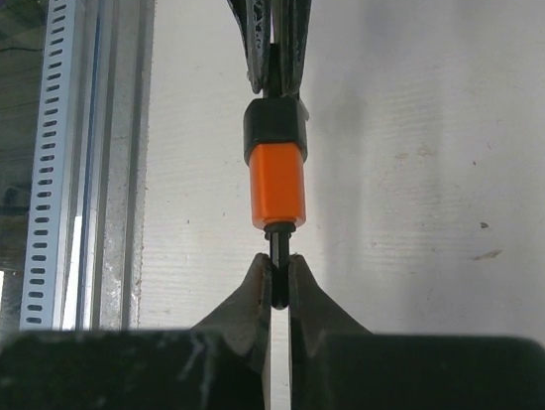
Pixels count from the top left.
What's the range from the camera to the spot at (315, 184) (inches)? Tell me briefly. Its depth is about 9.7 in.
Which object lies further away from the lens, the spot at (378, 30) or the spot at (11, 312)? Tell me briefly. Probably the spot at (11, 312).
Which one's nearer, the spot at (248, 90) or the spot at (485, 24)? Tell me briefly. That would be the spot at (485, 24).
Checking: how far is the spot at (56, 267) from my camera right now (inches)? Tell me briefly. About 12.8 in from the camera.
Quick one: depth of the spot at (110, 323) (inches)? Tell me briefly. The camera is 11.8 in from the spot at (110, 323).
